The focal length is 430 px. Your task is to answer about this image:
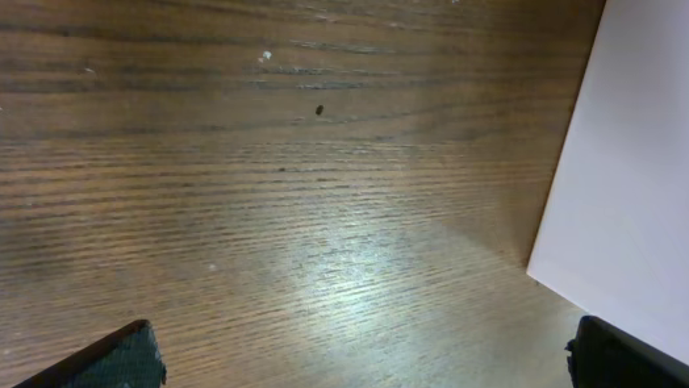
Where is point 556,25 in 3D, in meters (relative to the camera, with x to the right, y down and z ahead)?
(0.081, -0.064, 0.157)

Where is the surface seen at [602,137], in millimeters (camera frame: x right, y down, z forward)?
(107, -23, 170)

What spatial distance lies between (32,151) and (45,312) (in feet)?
0.134

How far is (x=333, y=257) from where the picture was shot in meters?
0.146

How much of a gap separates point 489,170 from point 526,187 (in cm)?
2.9

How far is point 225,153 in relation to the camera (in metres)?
0.114

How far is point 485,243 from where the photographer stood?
0.186 m

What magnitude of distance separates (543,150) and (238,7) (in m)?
0.140

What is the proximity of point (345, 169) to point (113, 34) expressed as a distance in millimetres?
70

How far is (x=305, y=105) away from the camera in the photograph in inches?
4.73

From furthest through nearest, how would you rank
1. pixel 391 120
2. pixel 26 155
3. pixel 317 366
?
pixel 317 366, pixel 391 120, pixel 26 155

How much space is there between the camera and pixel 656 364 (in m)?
0.067

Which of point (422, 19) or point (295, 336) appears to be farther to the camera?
point (295, 336)

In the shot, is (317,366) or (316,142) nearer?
(316,142)

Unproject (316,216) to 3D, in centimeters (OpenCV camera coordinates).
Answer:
(-0.9, 0.7, 13.6)

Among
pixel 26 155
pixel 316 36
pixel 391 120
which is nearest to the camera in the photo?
pixel 26 155

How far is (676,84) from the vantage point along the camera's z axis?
0.475 feet

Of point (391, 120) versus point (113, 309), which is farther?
point (391, 120)

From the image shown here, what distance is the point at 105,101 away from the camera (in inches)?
3.82

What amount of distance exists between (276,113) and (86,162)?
0.151ft

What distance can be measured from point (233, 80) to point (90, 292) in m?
0.065

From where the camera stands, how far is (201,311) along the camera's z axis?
129 mm

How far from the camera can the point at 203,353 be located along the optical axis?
0.135 m
